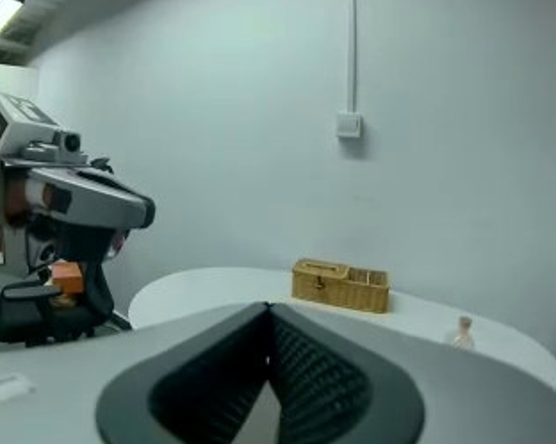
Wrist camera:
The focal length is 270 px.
Operator: Tell which is farther away: the bottle at [466, 334] or the surface at [125, 311].
Robot: surface at [125, 311]
Operator: Nearer to camera: the surface at [109, 273], or the surface at [154, 159]?
Robot: surface at [154, 159]
Operator: How far is the surface at [357, 65] from where the picture was taken? Report lengths in inches. Leave out the unit.
Robot: 35.3
